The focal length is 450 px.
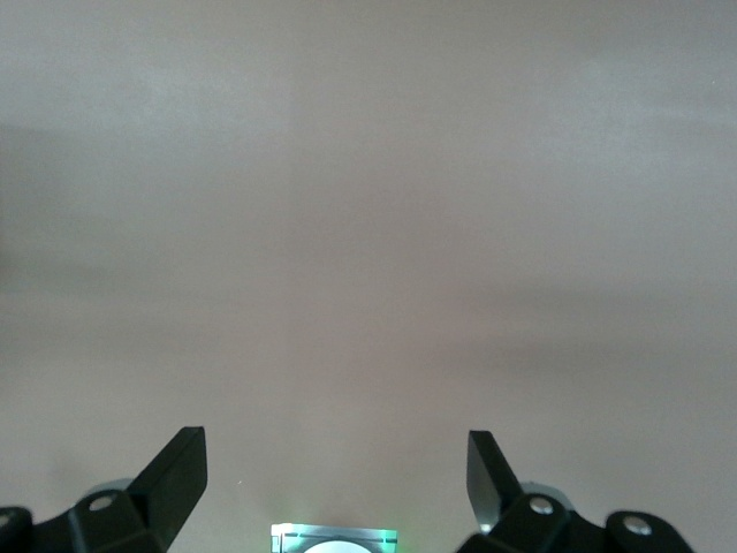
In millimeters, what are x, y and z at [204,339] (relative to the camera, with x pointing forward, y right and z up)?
(620, -233, -85)

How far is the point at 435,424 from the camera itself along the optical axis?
2.123 ft

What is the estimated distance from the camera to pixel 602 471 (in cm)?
66.3

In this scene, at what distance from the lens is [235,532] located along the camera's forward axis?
694 mm

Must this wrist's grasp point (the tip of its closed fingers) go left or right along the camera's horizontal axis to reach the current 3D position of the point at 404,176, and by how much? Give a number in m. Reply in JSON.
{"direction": "right", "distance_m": 0.053}

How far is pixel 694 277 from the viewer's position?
594 mm

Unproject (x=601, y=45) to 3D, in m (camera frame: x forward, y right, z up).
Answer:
(0.530, 0.277, 0.280)

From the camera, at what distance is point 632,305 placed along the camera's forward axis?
60.4cm

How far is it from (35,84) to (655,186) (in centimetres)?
79.0

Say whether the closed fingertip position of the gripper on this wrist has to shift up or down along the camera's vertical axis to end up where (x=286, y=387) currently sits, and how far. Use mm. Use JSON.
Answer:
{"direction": "down", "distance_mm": 96}

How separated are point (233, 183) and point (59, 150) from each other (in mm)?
225

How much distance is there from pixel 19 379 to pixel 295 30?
61.7cm

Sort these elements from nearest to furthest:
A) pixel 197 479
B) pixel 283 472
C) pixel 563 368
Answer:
pixel 197 479 → pixel 563 368 → pixel 283 472

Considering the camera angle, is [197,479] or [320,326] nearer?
[197,479]

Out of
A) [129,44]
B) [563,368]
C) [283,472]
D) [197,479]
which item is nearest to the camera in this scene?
[197,479]

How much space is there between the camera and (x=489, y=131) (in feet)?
1.819

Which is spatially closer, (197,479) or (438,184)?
(197,479)

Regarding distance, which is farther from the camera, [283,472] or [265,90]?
[283,472]

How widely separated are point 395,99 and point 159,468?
51.2 centimetres

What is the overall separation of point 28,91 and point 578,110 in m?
0.682

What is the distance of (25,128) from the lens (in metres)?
0.557

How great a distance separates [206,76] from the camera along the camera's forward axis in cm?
54.2

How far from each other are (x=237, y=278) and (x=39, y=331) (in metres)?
0.295

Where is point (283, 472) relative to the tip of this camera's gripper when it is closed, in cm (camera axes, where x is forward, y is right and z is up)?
(50.4, -12.1, -23.3)

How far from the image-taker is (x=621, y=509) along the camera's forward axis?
677 mm

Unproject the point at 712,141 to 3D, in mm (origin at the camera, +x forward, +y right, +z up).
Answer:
(554, 428, 172)

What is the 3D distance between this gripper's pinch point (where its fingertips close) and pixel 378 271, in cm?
43.8
